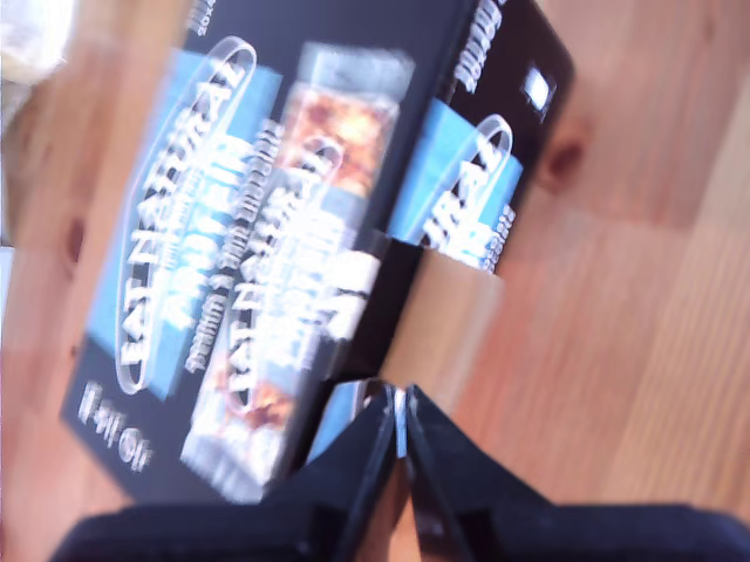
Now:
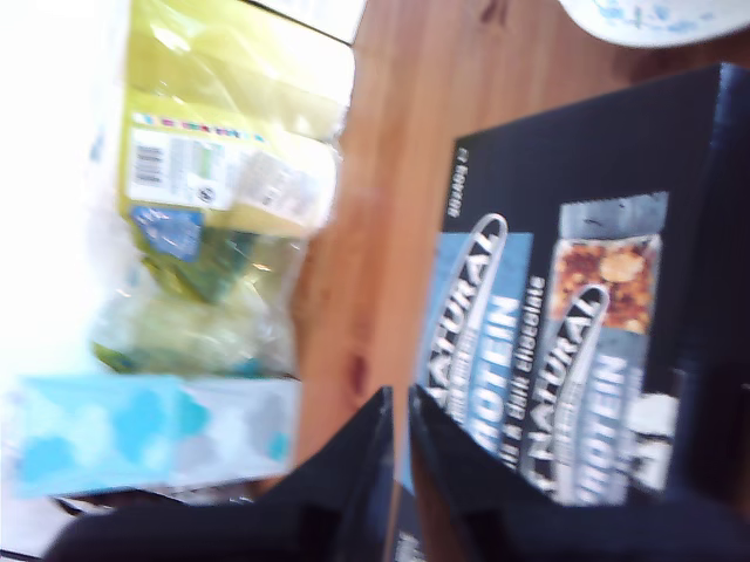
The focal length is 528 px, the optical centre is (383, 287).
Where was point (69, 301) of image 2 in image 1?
out of view
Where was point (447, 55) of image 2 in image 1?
out of view
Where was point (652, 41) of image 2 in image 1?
out of view
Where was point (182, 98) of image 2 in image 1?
out of view
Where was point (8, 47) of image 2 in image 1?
out of view
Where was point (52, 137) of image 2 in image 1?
out of view
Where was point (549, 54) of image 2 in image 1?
out of view
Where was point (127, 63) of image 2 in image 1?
out of view
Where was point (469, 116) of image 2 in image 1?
out of view
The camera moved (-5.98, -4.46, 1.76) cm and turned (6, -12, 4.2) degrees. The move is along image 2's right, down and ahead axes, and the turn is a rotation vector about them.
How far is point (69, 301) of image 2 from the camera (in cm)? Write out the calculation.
Same point in image 1: out of view, so can't triangulate
Depth ≈ 48.9 cm
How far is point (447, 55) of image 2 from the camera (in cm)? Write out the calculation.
Same point in image 1: out of view, so can't triangulate
Depth ≈ 36.8 cm
